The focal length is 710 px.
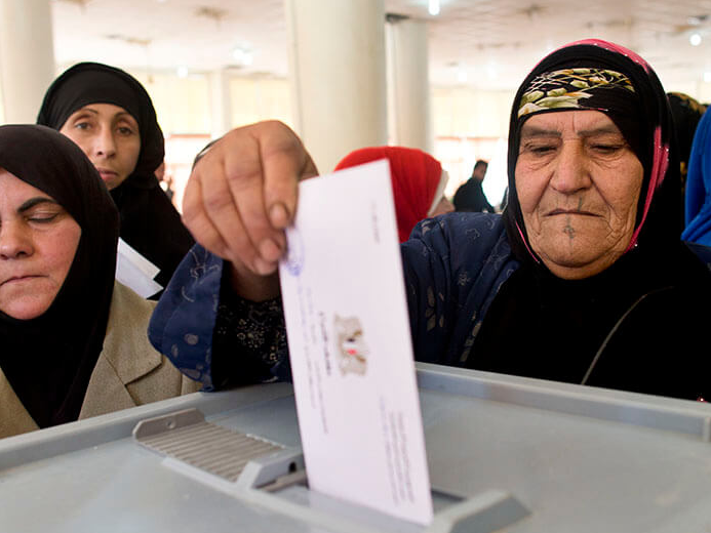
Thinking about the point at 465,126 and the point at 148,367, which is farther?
the point at 465,126

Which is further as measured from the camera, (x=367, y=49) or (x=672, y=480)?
(x=367, y=49)

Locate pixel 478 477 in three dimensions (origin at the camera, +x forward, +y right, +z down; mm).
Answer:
(577, 99, 169)

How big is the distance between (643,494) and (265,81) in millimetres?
16994

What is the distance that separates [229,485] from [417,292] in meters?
0.83

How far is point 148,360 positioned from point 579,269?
79cm

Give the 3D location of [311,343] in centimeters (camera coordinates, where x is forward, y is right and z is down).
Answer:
(55, -3, 6)

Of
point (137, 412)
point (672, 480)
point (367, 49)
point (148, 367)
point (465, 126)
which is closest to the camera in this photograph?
point (672, 480)

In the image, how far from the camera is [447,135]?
20.0m

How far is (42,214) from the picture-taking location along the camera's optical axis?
130 cm

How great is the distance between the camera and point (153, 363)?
128 centimetres

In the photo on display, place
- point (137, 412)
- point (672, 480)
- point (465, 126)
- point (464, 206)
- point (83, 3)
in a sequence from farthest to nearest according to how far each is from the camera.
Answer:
1. point (465, 126)
2. point (83, 3)
3. point (464, 206)
4. point (137, 412)
5. point (672, 480)

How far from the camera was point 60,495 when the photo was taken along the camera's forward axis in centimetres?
60

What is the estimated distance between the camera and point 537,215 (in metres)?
1.31

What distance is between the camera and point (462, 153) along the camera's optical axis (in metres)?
20.3

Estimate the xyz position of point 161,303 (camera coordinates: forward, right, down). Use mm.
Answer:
(955, -262, 51)

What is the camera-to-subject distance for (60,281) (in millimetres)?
1299

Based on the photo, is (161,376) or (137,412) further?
(161,376)

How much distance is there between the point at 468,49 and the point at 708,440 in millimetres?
15141

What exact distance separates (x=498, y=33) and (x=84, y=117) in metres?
12.3

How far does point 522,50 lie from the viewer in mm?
15067

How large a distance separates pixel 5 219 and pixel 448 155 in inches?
761

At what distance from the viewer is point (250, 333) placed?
0.93m
